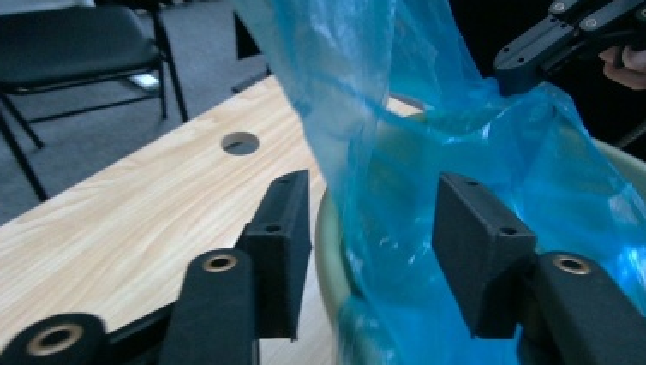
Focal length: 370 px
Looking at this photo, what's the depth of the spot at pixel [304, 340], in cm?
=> about 31.8cm
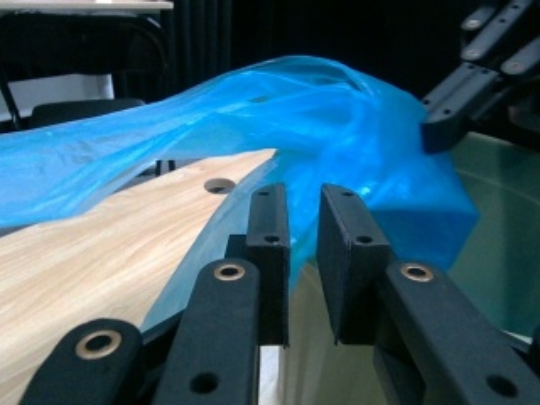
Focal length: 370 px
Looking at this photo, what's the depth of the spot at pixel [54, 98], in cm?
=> about 169.3cm
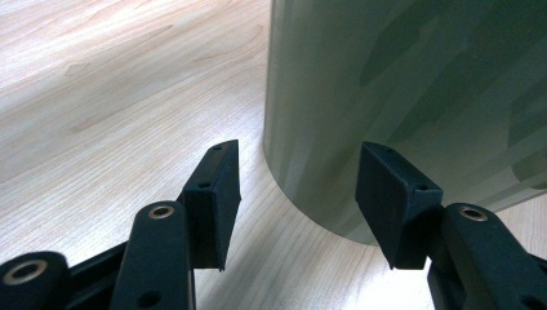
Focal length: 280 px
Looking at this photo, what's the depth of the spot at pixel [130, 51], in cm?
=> about 25.4cm
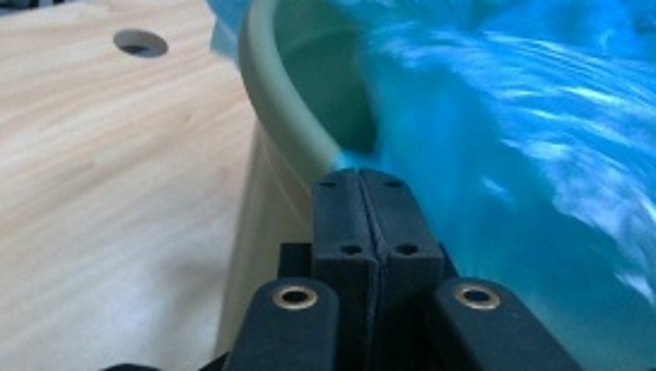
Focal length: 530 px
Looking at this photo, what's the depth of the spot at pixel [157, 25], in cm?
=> about 52.1cm
